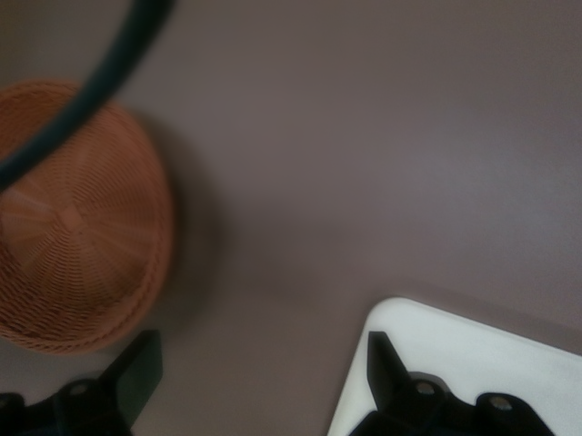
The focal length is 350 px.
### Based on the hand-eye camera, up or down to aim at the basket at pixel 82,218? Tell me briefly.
I'd say up.

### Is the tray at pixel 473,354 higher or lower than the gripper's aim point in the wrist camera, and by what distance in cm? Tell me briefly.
Go 11.0 cm down.

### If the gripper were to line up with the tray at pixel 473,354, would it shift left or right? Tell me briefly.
That's right.

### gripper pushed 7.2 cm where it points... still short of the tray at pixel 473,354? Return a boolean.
true

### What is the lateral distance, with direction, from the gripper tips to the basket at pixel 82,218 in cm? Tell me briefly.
From here, 22.9 cm to the left.

